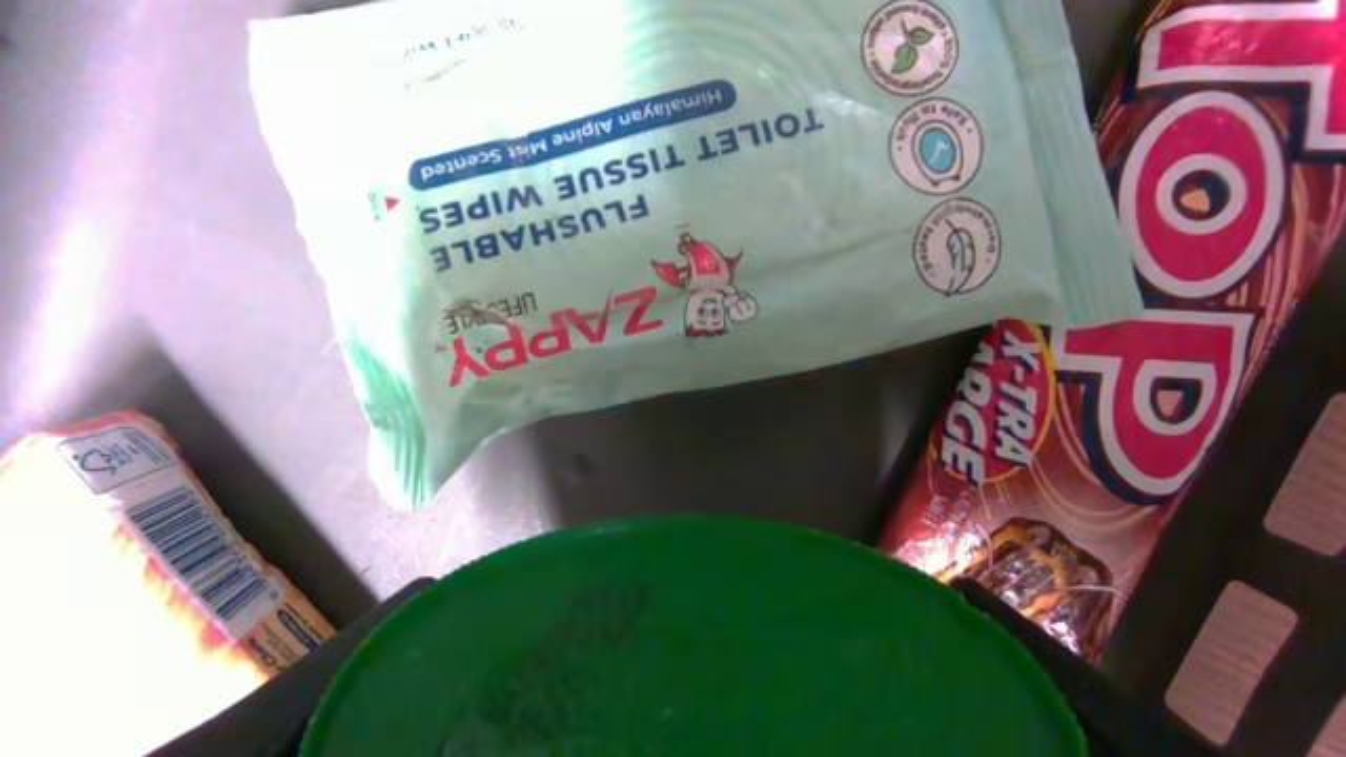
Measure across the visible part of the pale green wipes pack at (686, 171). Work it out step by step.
True span ≈ 12.2 cm
Edge pixels: (319, 268), (1075, 69)
Apparent span = √((1075 - 319)² + (268 - 69)²) = 782 px
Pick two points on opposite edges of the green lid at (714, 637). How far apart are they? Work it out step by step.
True span ≈ 6.2 cm
Edge pixels: (371, 637), (1008, 637)
Apparent span = 1008 - 371 = 637 px
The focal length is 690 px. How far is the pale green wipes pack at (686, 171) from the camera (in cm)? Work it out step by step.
Depth = focal length · true span / apparent span = 690 · 12.2 / 782 = 10.8 cm
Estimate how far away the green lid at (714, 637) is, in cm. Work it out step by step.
Depth = focal length · true span / apparent span = 690 · 6.2 / 637 = 6.7 cm
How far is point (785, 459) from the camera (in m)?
0.136
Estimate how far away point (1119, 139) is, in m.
0.111
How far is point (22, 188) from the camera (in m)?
0.122
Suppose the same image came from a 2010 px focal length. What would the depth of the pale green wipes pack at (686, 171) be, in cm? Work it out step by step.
Depth = focal length · true span / apparent span = 2010 · 12.2 / 782 = 31.4 cm
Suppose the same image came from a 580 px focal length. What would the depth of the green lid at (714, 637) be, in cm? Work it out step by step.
Depth = focal length · true span / apparent span = 580 · 6.2 / 637 = 5.6 cm
